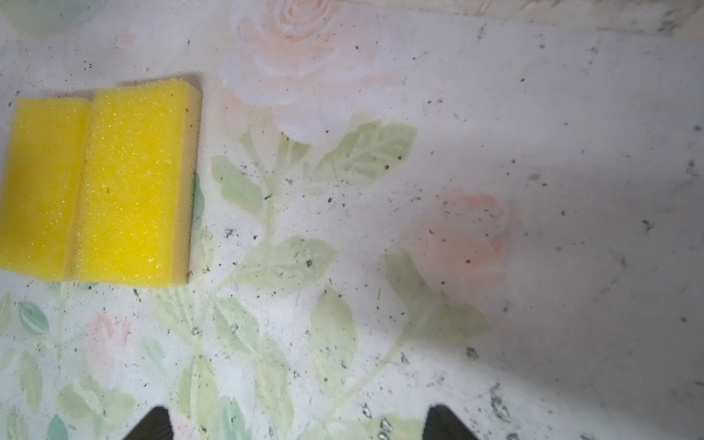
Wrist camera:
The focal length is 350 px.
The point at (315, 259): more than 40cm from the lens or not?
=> no
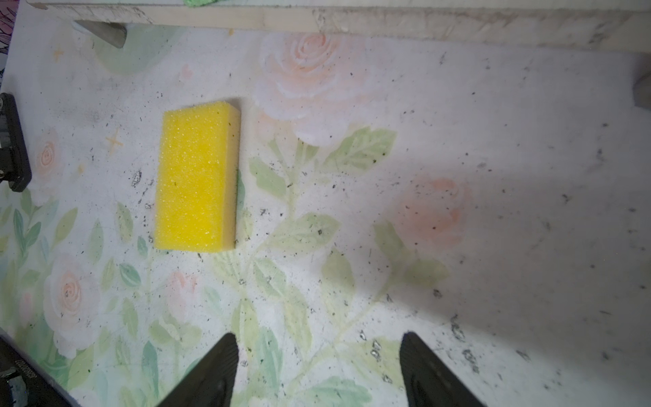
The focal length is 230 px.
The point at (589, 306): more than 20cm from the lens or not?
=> no
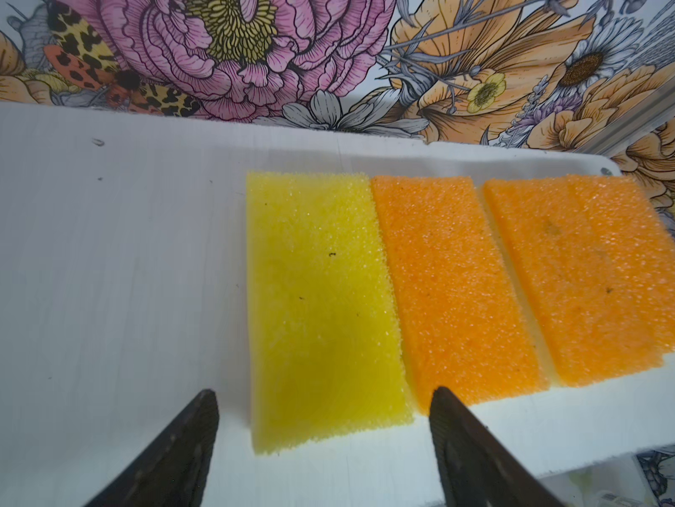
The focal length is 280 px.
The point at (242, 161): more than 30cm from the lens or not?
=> no
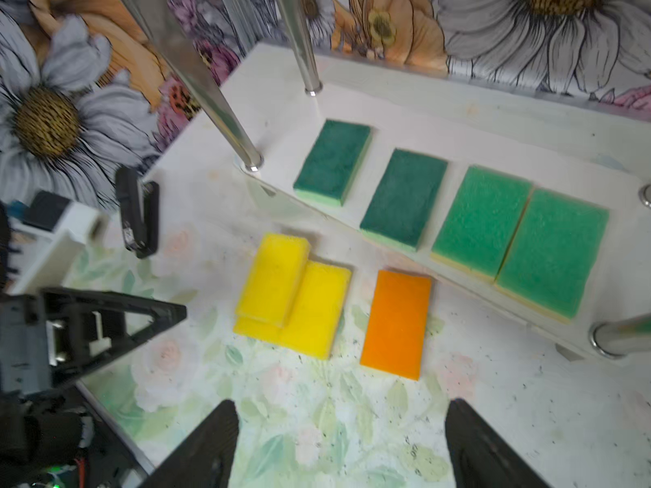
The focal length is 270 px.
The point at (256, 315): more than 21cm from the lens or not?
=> yes
